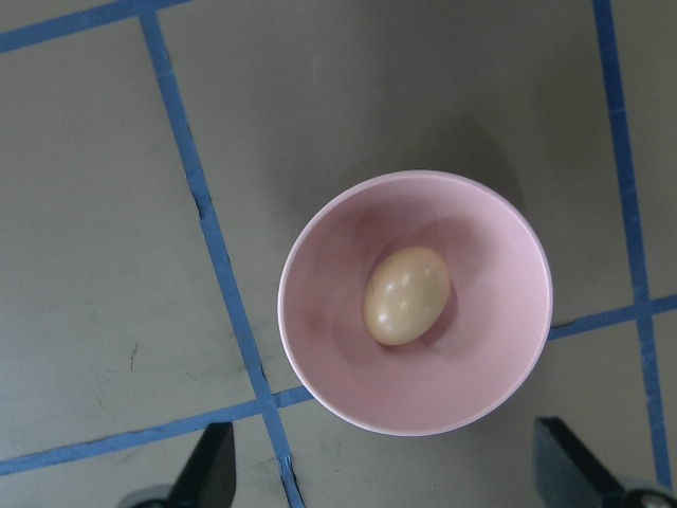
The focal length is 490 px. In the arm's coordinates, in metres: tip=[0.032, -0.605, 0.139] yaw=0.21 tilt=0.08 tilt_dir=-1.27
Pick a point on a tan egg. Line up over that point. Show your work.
Tan egg: at (407, 290)
Going straight down, the gripper lands at: (362, 319)
Gap right in the picture ≈ 0.024 m
Gap up in the picture ≈ 0.018 m
Picture right, in the arm's axes = (cos(yaw), sin(yaw)) = (cos(0.21), sin(0.21)) = (0.978, 0.208)
Picture up, in the arm's axes = (-sin(yaw), cos(yaw)) = (-0.208, 0.978)
Move = gap right × picture right + gap up × picture up = 0.024 × (0.978, 0.208) + 0.018 × (-0.208, 0.978) = (0.020, 0.023) m
New position = tip + move = (0.032, -0.605) + (0.020, 0.023) = (0.052, -0.582) m
Distance to move = √(0.020² + 0.023²) = 0.030 m
Lined up already (within 0.02 m)? 0.030 ≥ 0.02, so no
